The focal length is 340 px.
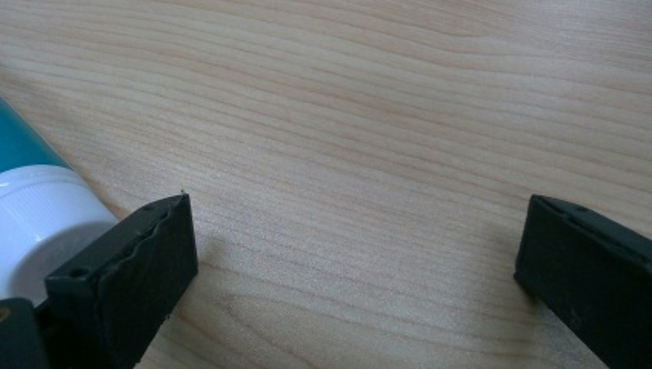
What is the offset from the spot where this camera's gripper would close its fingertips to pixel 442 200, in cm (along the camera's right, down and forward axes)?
(2.8, -0.1, -0.6)

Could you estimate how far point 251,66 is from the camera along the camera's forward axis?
133mm

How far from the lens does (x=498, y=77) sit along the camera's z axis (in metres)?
0.130

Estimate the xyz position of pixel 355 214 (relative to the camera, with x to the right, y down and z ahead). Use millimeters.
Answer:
(9, 9, 104)

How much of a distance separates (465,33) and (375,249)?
104 mm

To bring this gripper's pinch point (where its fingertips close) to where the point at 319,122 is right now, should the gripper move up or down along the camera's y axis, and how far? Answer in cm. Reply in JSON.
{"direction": "up", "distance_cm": 2.9}

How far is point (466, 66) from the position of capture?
13.2cm

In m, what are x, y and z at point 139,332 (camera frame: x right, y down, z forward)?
(-0.035, 0.028, 0.063)

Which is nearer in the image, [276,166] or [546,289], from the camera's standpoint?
[546,289]

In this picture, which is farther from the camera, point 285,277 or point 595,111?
point 595,111

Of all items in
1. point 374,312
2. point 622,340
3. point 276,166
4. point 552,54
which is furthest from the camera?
point 552,54

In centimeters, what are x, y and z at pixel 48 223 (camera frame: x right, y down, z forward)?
(-6.3, 0.9, 7.5)

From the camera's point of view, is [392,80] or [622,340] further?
[392,80]

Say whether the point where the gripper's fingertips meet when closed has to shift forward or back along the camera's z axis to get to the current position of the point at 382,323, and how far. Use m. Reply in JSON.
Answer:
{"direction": "back", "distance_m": 0.023}

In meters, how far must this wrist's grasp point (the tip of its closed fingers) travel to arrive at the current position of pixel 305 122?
0.034

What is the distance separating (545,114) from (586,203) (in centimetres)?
3.6

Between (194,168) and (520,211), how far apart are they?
106 millimetres

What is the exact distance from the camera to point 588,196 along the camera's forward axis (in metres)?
0.106

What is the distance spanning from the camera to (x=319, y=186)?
0.109 metres

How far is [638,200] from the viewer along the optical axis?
0.106m

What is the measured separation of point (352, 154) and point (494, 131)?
0.051 meters

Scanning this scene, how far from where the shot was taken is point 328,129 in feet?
0.390

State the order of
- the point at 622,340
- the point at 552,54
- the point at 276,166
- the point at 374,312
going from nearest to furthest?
the point at 622,340 → the point at 374,312 → the point at 276,166 → the point at 552,54

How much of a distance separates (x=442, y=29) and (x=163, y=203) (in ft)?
0.426

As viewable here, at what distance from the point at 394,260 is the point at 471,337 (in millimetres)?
28

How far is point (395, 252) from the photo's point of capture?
0.323 ft

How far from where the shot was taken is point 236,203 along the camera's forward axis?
106 mm
